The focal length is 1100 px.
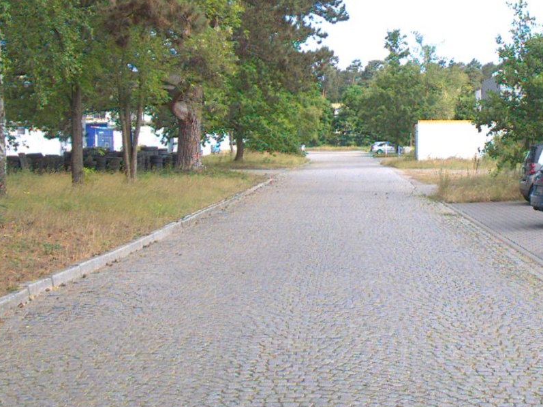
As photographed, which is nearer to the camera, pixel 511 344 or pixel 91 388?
pixel 91 388

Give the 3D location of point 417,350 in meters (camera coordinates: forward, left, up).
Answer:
(8.33, -1.10, -1.06)

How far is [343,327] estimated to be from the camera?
9.41 meters

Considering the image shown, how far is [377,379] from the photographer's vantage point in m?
7.43

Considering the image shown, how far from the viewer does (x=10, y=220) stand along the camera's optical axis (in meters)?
18.5

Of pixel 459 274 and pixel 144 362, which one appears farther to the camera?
pixel 459 274

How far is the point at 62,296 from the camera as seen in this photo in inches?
473

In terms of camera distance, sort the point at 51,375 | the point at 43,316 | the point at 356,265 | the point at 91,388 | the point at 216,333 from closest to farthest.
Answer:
1. the point at 91,388
2. the point at 51,375
3. the point at 216,333
4. the point at 43,316
5. the point at 356,265

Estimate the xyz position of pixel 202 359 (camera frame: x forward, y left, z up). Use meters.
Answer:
(8.19, 0.50, -1.09)

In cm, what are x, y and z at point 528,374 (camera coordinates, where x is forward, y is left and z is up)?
(753, -177, -113)

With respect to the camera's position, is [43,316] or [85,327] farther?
[43,316]

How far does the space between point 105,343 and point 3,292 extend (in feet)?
8.99

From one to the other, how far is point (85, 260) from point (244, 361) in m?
7.10

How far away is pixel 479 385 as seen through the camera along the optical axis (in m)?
7.16

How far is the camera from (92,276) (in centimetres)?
1415

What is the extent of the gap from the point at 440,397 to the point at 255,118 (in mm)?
61613

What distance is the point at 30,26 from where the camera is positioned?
1008 inches

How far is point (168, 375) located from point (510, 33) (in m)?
26.8

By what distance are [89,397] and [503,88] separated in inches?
1033

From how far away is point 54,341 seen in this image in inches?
374

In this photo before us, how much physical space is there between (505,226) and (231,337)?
1417 centimetres

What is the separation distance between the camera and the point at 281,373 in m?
7.62

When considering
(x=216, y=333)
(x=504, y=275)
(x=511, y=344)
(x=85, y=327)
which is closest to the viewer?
(x=511, y=344)
